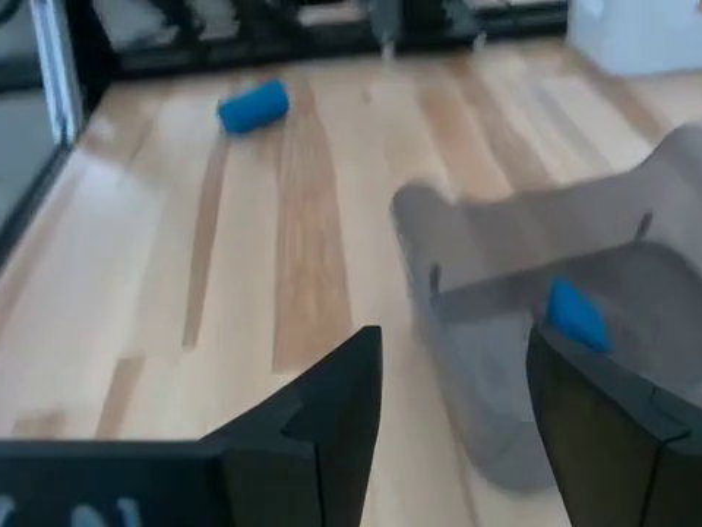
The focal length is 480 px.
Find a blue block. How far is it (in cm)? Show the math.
Pixel: (256, 109)
Opposite edges: (223, 124), (285, 94)
Apparent span = sqrt((285 - 223)^2 + (124 - 94)^2) = 69 px
Real span ≈ 6.2 cm
Distance = focal length * real span / apparent span = 480 * 6.2 / 69 = 43.1 cm
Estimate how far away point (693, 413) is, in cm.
6.6
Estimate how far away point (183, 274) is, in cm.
31.3
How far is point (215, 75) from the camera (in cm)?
52.5
